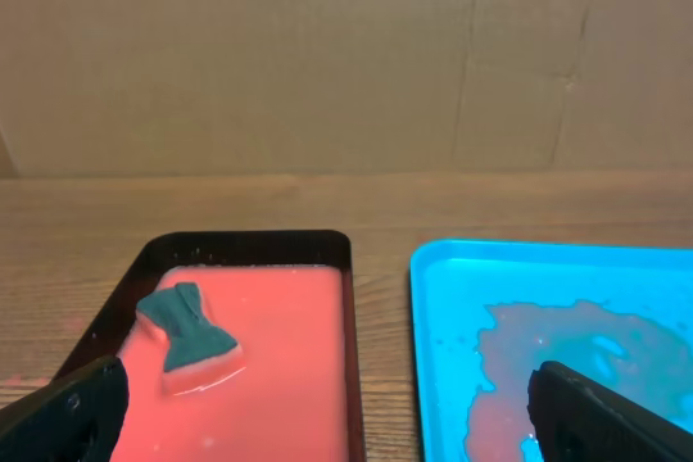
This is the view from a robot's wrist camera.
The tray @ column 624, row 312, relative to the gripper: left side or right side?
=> right
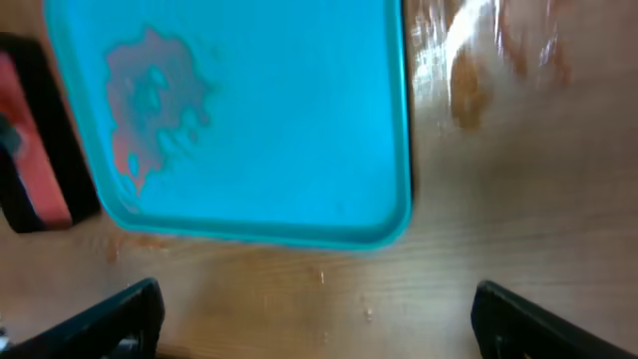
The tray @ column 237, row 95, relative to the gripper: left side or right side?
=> left
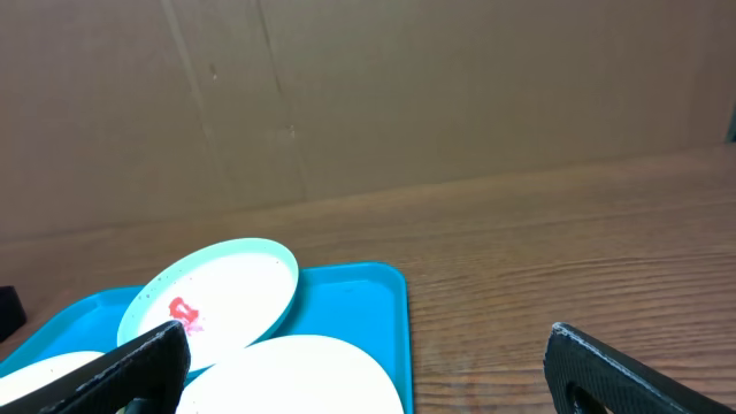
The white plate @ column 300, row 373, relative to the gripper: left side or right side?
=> left
